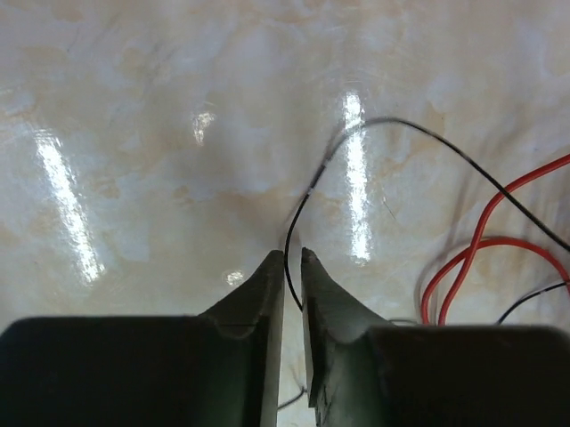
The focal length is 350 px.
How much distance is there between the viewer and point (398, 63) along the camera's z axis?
137mm

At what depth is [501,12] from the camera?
136 millimetres

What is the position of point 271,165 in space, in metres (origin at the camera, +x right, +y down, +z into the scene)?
(-0.008, -0.020, 0.143)

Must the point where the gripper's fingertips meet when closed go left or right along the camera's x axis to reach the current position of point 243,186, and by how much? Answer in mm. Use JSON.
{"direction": "left", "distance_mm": 20}

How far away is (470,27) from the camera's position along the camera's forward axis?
0.14 meters

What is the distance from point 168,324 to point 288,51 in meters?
0.12

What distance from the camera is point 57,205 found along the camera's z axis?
13.7 centimetres

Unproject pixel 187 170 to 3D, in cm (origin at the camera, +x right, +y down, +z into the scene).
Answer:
(-4.1, -1.8, 13.9)

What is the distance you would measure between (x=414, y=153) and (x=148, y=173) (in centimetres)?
11.1

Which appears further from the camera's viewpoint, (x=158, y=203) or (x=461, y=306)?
(x=461, y=306)

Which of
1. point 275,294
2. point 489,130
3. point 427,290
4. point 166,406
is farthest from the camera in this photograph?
point 427,290

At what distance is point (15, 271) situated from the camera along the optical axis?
0.14 m

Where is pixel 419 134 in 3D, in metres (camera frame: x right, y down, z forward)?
(0.055, -0.034, 0.147)

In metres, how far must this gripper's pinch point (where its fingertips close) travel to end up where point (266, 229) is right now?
0.02

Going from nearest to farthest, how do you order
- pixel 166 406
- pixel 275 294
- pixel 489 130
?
pixel 166 406 < pixel 275 294 < pixel 489 130

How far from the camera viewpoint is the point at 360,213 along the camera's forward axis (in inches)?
6.12

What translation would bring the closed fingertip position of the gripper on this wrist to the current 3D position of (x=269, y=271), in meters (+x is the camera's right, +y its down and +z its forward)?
(-0.008, 0.000, -0.036)

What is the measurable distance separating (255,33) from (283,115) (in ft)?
0.10

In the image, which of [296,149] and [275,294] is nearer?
[275,294]

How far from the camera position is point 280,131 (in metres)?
0.14

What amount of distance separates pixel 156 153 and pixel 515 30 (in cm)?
15.2

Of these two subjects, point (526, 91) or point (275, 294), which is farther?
point (526, 91)

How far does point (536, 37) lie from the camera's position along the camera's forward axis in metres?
0.14

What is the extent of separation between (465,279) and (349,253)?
65 mm

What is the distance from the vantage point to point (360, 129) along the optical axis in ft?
0.47

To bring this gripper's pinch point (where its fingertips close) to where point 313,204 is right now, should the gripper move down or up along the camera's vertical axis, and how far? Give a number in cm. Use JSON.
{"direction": "up", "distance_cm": 2.3}

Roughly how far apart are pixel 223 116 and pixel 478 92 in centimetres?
10.6
